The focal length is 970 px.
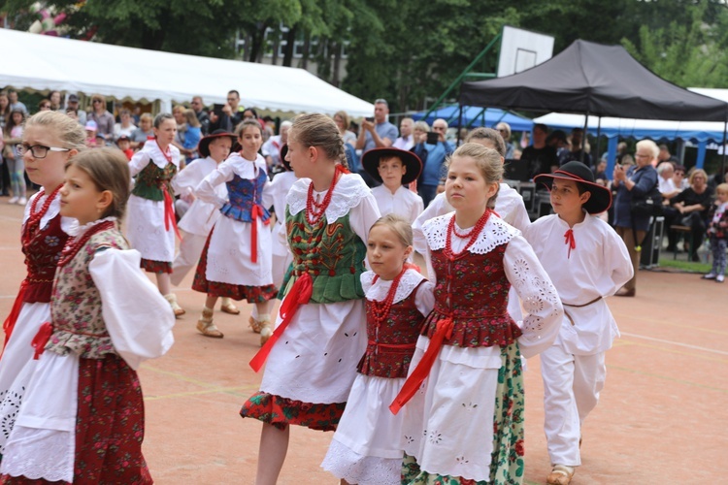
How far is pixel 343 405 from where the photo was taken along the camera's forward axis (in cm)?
468

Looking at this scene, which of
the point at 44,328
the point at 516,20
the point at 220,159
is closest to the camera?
the point at 44,328

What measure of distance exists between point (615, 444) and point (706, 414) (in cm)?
134

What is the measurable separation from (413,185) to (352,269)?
5.68 metres

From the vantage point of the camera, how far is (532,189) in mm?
17719

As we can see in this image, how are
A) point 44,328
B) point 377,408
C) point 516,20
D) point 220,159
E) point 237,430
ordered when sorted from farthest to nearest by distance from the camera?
1. point 516,20
2. point 220,159
3. point 237,430
4. point 377,408
5. point 44,328

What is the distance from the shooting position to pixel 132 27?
35.4 metres

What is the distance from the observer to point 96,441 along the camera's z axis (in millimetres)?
3707

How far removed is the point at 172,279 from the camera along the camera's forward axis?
10273mm

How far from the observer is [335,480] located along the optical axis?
5270 millimetres

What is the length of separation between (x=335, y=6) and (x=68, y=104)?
2025 cm

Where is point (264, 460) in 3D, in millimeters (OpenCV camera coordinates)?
(-473, 1037, 4617)

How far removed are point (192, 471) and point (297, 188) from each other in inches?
63.6

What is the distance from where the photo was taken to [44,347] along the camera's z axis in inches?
148

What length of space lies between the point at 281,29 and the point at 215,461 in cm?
4122

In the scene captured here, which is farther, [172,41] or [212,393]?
[172,41]

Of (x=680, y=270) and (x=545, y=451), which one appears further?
(x=680, y=270)

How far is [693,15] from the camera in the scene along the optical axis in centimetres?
4028

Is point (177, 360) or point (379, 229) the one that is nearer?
point (379, 229)

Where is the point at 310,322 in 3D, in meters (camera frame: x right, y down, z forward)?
(-0.26, 0.38, 4.66)

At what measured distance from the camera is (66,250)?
3.82 m

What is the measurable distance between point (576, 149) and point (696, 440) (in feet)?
33.4

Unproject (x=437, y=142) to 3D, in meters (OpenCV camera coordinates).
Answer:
(1.23, -1.69, 16.28)
